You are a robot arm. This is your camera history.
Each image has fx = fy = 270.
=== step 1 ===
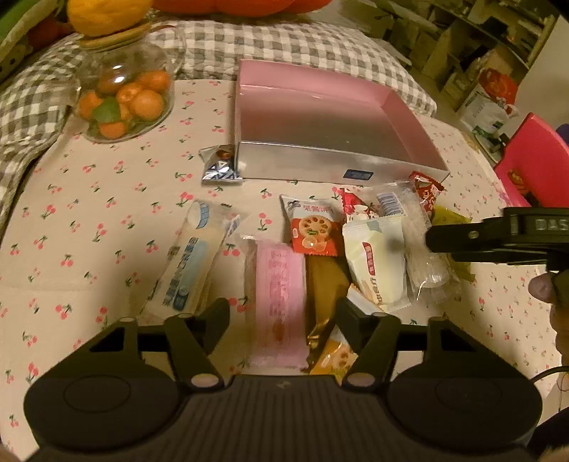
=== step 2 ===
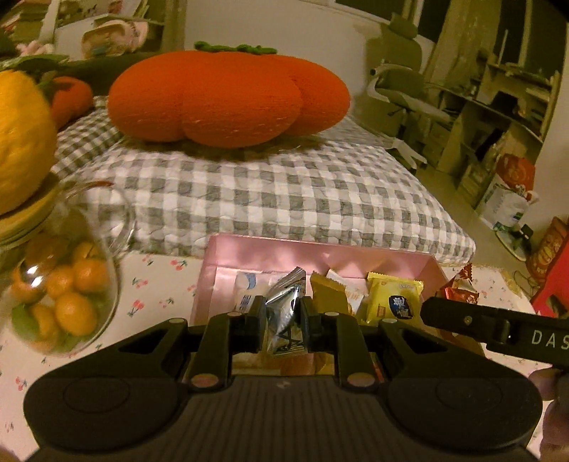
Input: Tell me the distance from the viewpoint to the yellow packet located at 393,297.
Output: 23.5cm
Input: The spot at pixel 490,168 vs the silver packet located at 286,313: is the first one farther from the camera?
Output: yes
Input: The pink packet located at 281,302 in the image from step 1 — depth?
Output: 17.4cm
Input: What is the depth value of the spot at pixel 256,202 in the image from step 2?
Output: 27.9cm
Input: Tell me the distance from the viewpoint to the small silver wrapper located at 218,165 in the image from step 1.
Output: 23.1cm
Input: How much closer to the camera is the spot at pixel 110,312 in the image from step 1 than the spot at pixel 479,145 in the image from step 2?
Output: 118.9cm
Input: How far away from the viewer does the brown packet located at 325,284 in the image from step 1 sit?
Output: 20.2cm
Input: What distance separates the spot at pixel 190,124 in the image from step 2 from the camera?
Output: 24.0cm
